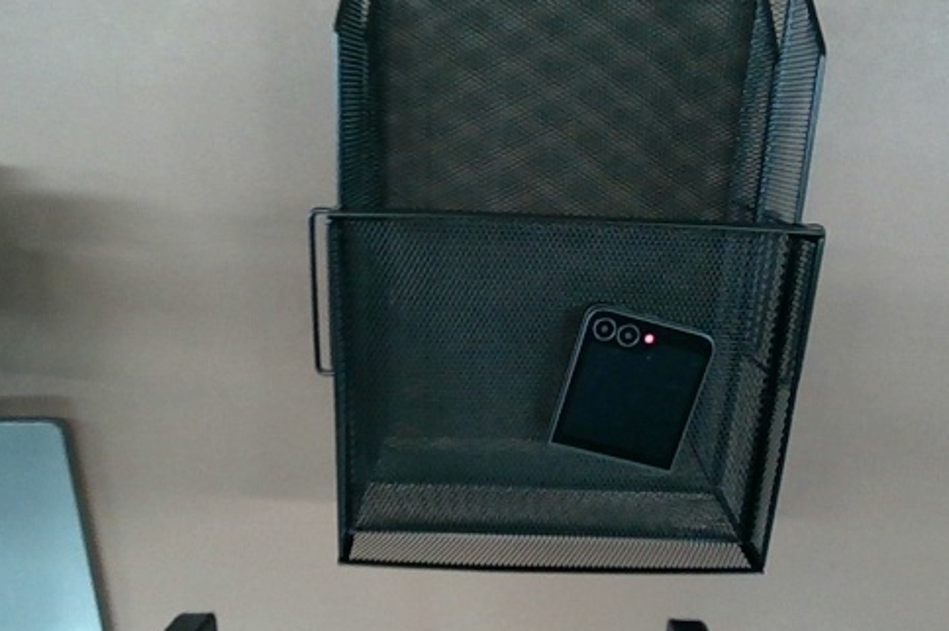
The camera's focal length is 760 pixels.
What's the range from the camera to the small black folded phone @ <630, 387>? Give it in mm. approx. 411 millimetres
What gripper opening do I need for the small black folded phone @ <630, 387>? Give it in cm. approx. 7.1 centimetres
